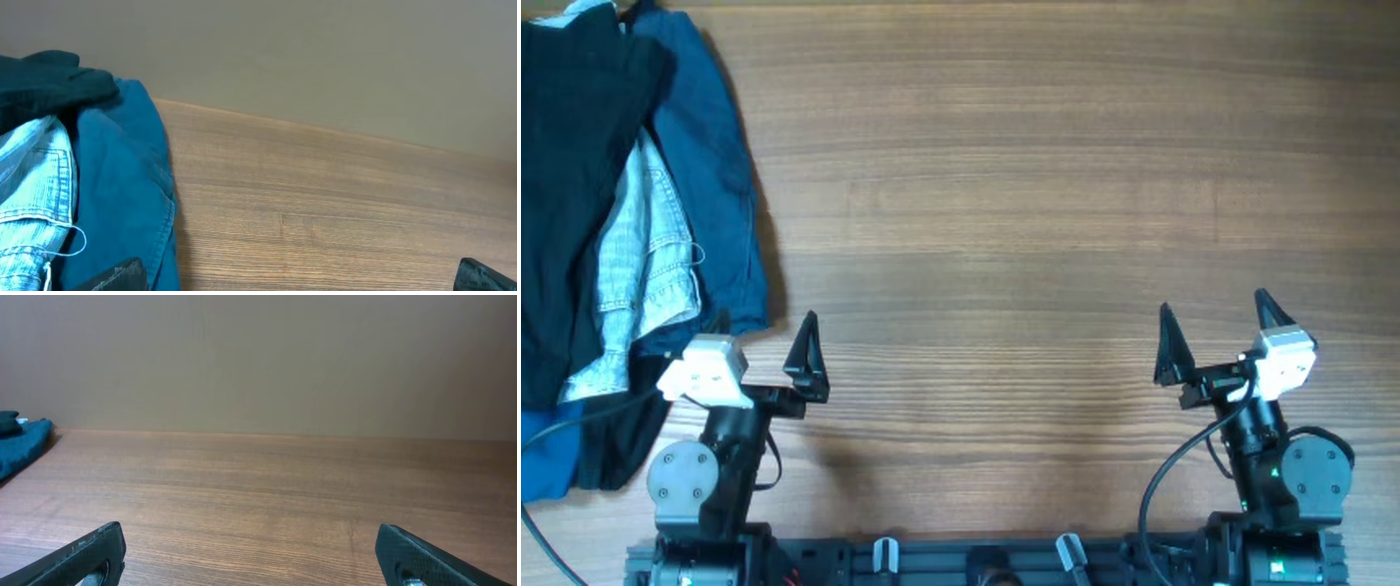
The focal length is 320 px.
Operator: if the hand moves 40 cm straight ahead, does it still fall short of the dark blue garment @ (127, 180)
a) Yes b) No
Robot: b
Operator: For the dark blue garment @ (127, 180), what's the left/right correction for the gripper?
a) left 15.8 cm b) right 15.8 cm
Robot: a
